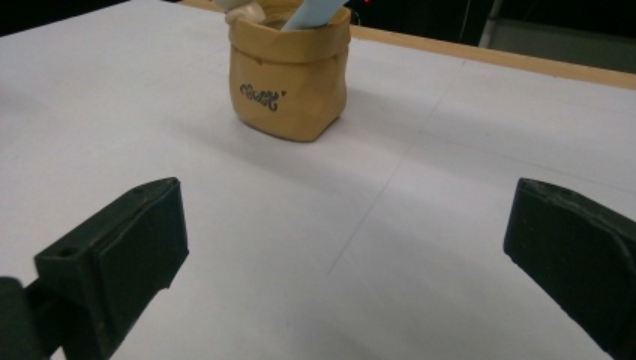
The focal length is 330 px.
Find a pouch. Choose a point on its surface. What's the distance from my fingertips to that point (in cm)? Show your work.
Where the fingertips would meet: at (343, 198), depth ≈ 11.2 cm
Pouch: at (290, 74), depth ≈ 19.4 cm
Ahead = object depth - fingertip depth = 19.4 - 11.2 = 8.2 cm
Right of the fingertips ≈ -2.5 cm
Down from the fingertips ≈ -6.9 cm
Total distance = √(ahead² + right² + down²) = √(8.2² + (-2.5)² + (-6.9)²) = 11.0 cm
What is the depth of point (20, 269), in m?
0.155
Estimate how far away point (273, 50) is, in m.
0.185
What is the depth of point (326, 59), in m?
0.195
